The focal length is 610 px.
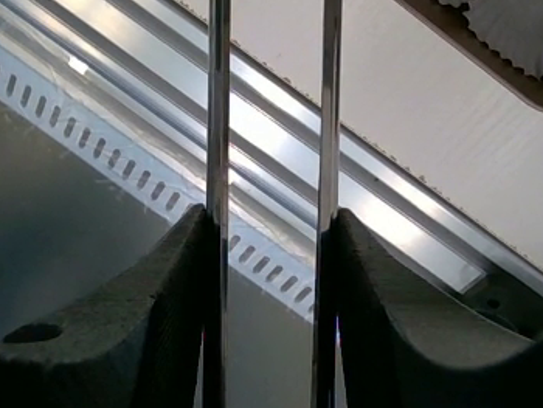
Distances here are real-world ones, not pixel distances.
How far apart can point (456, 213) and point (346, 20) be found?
116 millimetres

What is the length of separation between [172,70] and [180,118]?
0.029 meters

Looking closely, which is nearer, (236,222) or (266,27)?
(266,27)

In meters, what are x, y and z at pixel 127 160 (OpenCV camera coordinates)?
(-0.087, -0.027, 0.370)

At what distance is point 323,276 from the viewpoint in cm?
14.0

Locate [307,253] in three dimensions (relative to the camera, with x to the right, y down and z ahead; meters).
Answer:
(0.022, 0.029, 0.365)

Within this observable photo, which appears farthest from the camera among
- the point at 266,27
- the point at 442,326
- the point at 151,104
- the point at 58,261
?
the point at 58,261

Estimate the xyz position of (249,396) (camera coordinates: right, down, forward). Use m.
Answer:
(-0.017, 0.143, 0.471)

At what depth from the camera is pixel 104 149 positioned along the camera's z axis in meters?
0.372

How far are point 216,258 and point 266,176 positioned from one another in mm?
214

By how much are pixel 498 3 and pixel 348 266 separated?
155 mm

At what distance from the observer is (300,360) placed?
42.6cm

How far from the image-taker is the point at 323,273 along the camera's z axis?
14.0 cm

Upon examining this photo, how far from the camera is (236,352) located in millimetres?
446

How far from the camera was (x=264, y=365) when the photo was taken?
443mm

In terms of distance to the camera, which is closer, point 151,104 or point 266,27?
point 266,27

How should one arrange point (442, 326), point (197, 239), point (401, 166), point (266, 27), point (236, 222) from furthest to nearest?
point (236, 222) > point (401, 166) > point (266, 27) > point (197, 239) > point (442, 326)

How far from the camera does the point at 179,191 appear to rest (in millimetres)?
371

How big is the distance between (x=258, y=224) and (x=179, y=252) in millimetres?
255

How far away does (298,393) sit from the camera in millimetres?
449

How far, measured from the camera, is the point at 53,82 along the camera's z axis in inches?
13.95

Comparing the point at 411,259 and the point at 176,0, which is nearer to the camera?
the point at 176,0

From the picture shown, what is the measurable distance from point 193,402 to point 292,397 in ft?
1.202
